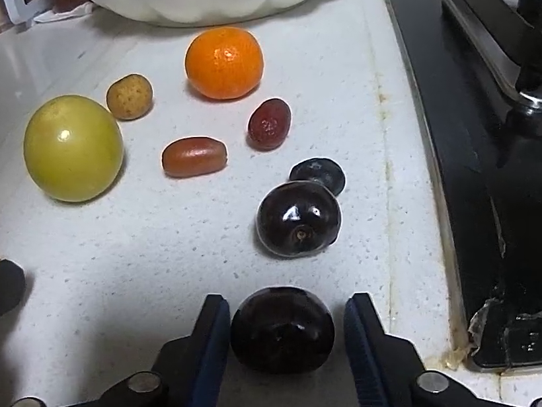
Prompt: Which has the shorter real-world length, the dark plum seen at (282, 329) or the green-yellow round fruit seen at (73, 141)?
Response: The dark plum.

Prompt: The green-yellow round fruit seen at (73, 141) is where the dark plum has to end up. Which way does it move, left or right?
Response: Left.

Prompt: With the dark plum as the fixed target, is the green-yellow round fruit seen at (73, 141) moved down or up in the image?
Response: Down.

